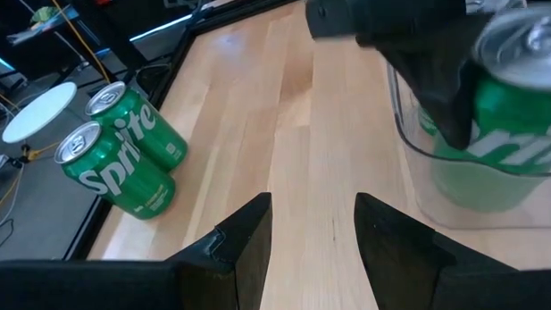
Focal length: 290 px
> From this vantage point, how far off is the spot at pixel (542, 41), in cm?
13.5 centimetres.
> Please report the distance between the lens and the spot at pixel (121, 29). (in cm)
192.1 centimetres.
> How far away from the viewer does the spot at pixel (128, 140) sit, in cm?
34.0 centimetres.
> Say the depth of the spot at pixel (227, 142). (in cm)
39.6 centimetres.
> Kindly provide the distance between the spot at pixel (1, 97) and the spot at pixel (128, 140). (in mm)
4414 millimetres.
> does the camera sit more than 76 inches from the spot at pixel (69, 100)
No.
